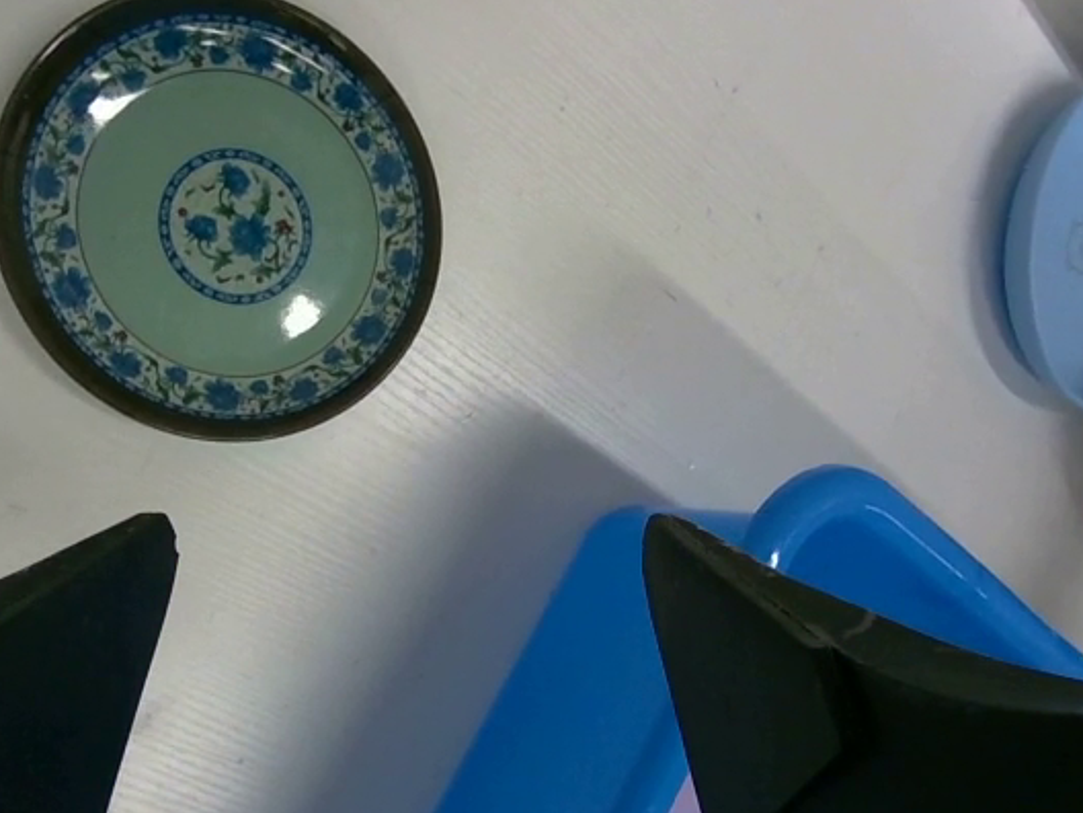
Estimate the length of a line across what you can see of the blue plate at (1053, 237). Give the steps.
Physical size ≈ 15.4 cm
Edges: (1053, 124), (1053, 386)
Size in pixels = 386 - 124 = 262 px
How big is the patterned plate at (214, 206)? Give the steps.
Physical size ≈ 14.7 cm
Edges: (49, 47), (381, 379)
Size in pixels = √((381 - 49)² + (379 - 47)²) = 470 px
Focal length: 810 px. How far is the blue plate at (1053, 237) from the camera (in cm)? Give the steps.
Depth = focal length · physical size / size in pixels = 810 · 15.4 / 262 = 47.6 cm
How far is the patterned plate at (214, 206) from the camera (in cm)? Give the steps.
Depth = focal length · physical size / size in pixels = 810 · 14.7 / 470 = 25.3 cm
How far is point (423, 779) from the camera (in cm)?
34.4
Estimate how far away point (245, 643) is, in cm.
30.5
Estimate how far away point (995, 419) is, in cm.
48.0
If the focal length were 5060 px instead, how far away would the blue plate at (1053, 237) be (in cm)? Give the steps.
Depth = focal length · physical size / size in pixels = 5060 · 15.4 / 262 = 297.4 cm
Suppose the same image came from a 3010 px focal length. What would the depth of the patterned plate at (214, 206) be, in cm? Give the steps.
Depth = focal length · physical size / size in pixels = 3010 · 14.7 / 470 = 94.1 cm
